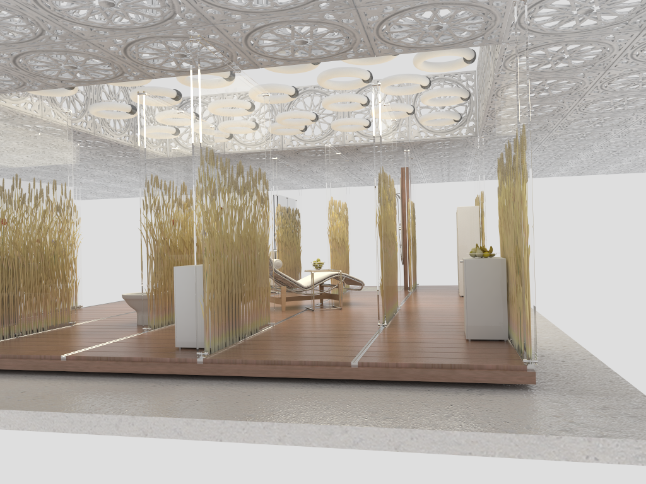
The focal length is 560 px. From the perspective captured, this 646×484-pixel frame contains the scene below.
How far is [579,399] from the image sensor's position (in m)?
3.62

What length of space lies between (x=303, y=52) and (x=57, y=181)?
322 cm

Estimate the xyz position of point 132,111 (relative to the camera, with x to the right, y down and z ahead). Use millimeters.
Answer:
(-2906, -1993, 8519)

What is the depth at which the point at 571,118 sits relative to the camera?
8755mm

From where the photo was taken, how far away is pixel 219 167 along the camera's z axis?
15.9 feet

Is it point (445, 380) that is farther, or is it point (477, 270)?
point (477, 270)

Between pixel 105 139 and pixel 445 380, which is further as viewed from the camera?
pixel 105 139

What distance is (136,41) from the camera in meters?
5.13

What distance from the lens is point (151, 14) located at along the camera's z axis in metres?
4.56

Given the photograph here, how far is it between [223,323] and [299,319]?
6.58ft

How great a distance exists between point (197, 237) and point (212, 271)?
1.04ft

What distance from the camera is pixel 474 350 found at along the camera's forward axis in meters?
4.52

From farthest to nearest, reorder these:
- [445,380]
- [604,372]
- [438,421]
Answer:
1. [604,372]
2. [445,380]
3. [438,421]

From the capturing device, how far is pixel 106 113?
28.9 feet

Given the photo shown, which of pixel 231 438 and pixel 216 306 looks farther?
pixel 216 306

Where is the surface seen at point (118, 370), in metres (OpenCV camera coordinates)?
(-1.67, 1.05, 4.57)

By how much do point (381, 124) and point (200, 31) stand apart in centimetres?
207

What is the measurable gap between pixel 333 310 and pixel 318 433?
4399mm

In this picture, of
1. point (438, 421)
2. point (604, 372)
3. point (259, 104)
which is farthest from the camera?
point (259, 104)

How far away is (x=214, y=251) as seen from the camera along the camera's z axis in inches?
184

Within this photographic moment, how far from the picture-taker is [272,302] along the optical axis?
6166 mm

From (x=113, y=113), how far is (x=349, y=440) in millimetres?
7375

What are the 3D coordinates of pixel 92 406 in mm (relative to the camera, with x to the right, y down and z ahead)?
(-1551, 1106, 3764)
